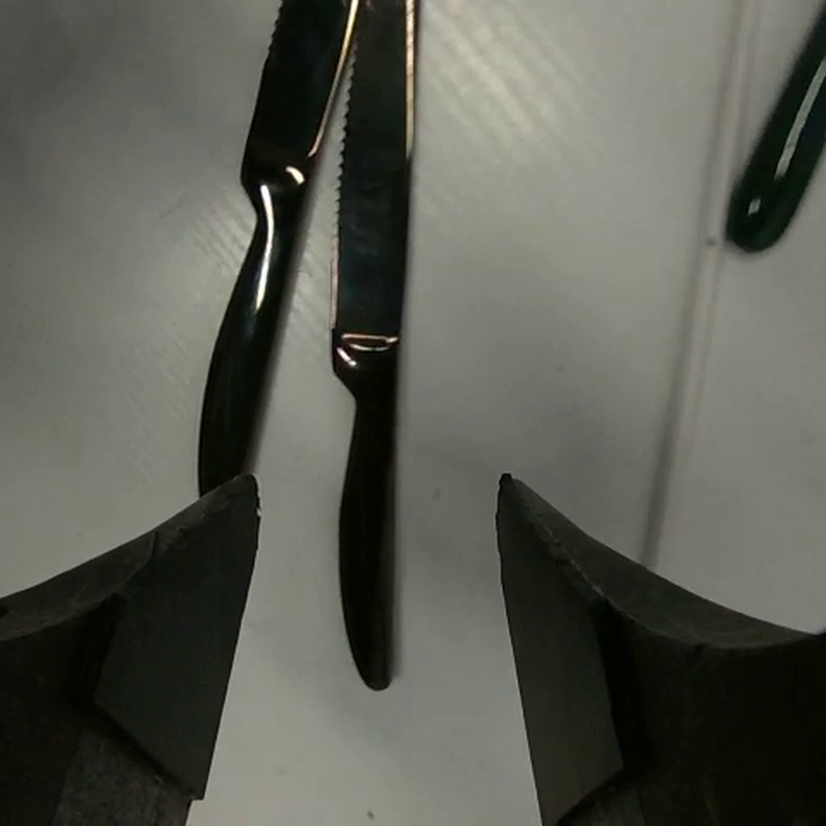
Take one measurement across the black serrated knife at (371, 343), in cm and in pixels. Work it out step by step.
Physical span ≈ 1.8 cm
Edge pixels: (333, 342), (398, 345)
Apparent span = √((398 − 333)² + (345 − 342)²) = 65 px
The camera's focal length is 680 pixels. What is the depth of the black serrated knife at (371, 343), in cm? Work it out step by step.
Distance = focal length × physical span ÷ apparent span = 680 × 1.8 ÷ 65 = 18.8 cm
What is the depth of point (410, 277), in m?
0.181
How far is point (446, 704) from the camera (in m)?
0.218
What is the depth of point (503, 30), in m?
0.163
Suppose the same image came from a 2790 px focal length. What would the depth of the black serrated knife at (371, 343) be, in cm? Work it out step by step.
Distance = focal length × physical span ÷ apparent span = 2790 × 1.8 ÷ 65 = 77.3 cm
